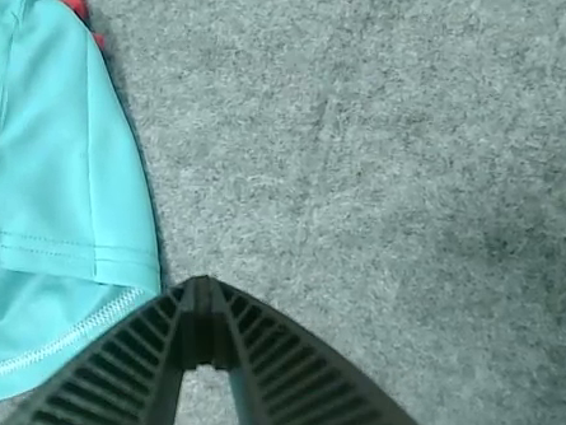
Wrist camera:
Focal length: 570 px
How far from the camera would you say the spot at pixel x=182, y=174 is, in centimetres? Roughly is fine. 28 centimetres
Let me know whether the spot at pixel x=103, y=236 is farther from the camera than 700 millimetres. nope
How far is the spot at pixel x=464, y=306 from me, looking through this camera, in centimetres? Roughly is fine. 24 centimetres
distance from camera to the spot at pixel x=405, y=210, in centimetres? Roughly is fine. 26 centimetres
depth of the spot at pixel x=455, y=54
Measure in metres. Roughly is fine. 0.27 metres
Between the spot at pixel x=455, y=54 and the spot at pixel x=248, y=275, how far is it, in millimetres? 138 millimetres
